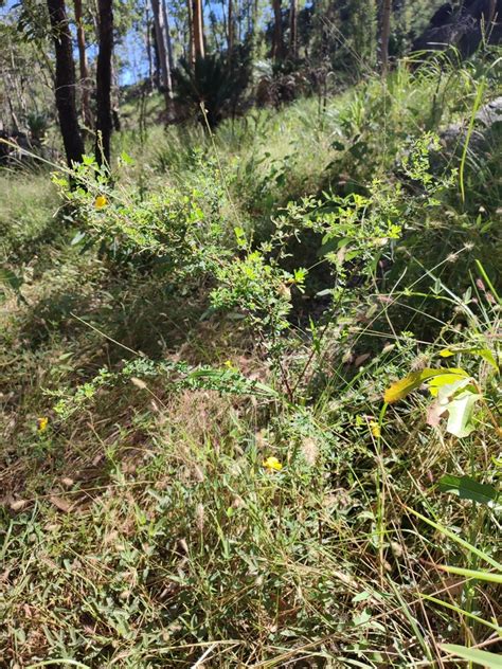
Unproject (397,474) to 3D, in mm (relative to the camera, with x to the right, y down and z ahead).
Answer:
(419, 400, 1266)

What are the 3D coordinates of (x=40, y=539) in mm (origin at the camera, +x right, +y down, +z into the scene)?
(-581, 567, 1227)

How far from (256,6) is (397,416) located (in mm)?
30089

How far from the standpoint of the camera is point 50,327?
2.19 meters

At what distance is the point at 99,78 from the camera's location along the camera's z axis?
3.68 meters

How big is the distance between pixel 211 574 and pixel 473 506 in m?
0.63

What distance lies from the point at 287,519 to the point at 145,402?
29.6 inches

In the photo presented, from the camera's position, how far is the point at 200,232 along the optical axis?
1.51m

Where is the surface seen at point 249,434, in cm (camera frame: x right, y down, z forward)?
(0, 31, 136)

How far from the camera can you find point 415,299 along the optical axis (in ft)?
5.67

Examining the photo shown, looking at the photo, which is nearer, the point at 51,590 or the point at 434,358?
the point at 51,590

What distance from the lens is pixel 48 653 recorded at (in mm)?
1039

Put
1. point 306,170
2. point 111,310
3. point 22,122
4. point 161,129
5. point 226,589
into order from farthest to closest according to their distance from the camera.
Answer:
point 22,122
point 161,129
point 306,170
point 111,310
point 226,589

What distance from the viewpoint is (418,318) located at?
5.55ft

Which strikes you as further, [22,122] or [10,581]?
[22,122]

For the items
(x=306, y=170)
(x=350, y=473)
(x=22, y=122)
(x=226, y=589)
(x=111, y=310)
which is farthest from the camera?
(x=22, y=122)

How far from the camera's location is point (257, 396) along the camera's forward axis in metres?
1.39

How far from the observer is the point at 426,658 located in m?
0.85

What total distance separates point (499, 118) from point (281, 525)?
3.03 meters

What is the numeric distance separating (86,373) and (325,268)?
1291 millimetres

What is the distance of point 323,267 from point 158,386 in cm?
113

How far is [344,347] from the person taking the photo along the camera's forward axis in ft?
5.32

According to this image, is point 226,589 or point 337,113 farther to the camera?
point 337,113
